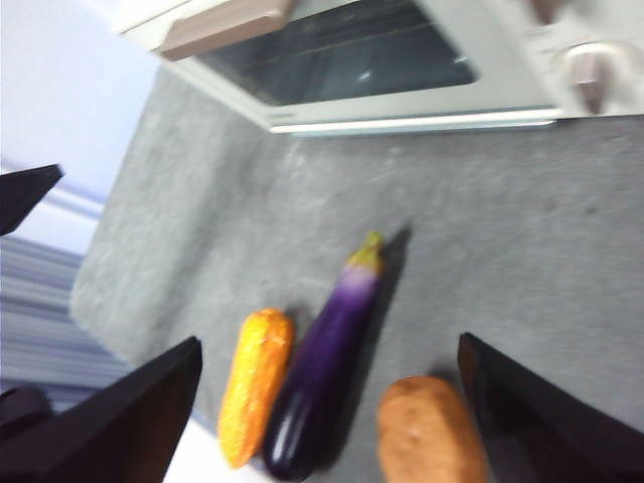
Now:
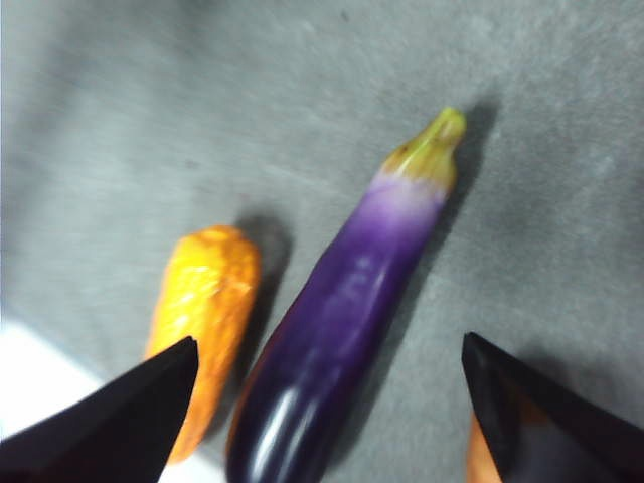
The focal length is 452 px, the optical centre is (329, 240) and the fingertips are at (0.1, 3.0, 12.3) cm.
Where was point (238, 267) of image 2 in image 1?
[277, 328]
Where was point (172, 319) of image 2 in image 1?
[239, 363]
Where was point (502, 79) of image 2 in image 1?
[412, 216]
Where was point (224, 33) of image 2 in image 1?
[283, 210]
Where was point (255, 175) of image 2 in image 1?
[295, 283]
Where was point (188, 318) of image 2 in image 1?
[247, 361]
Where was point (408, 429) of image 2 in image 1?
[373, 430]
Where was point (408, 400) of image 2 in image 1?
[373, 411]
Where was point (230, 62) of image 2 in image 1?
[285, 225]
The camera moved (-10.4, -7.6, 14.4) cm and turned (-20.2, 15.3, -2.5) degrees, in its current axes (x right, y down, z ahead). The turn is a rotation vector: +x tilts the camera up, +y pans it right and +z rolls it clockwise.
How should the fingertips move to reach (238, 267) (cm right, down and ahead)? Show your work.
In image 1: (277, 328)
Lens distortion: small
Without the rotation = (277, 328) rotated by (20.2, -15.3, 2.5) degrees = (147, 161)
Disparity in y = 161 - 267 = -106 px
Pixels from centre = 161 - 240 = -79 px
Depth = (focal length * move down - pixels from centre * move ahead) / disparity = (452 * (-7.6) - (-79) * 14.4) / (-106) = (-3435.2 - (-1137.6)) / (-106) = -2297.6 / (-106) = 21.7 cm
Right of the camera = (x - centre x) * depth / focal length = (238 - 329) * 21.7 / 452 = -4.4 cm
Down from the camera = (y - centre y) * depth / focal length = (267 - 240) * 21.7 / 452 = 1.3 cm
Offset = (right, down, depth) - fingertips = (-4.4, 1.3, 21.7) - (0.1, 3.0, 12.3) = (-4.5, -1.7, 9.4) cm
Is that point where the fingertips would close? no
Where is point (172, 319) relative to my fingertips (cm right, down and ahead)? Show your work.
In image 1: (239, 363)
Lens distortion: small
Without the rotation = (239, 363) rotated by (20.2, -15.3, 2.5) degrees = (105, 196)
Disparity in y = 196 - 319 = -123 px
Pixels from centre = 196 - 240 = -44 px
Depth = (focal length * move down - pixels from centre * move ahead) / disparity = (452 * (-7.6) - (-44) * 14.4) / (-123) = (-3435.2 - (-633.6)) / (-123) = -2801.6 / (-123) = 22.8 cm
Right of the camera = (x - centre x) * depth / focal length = (172 - 329) * 22.8 / 452 = -7.9 cm
Down from the camera = (y - centre y) * depth / focal length = (319 - 240) * 22.8 / 452 = 4.0 cm
Offset = (right, down, depth) - fingertips = (-7.9, 4.0, 22.8) - (0.1, 3.0, 12.3) = (-8.0, 1.0, 10.5) cm
Is that point where the fingertips would close? no
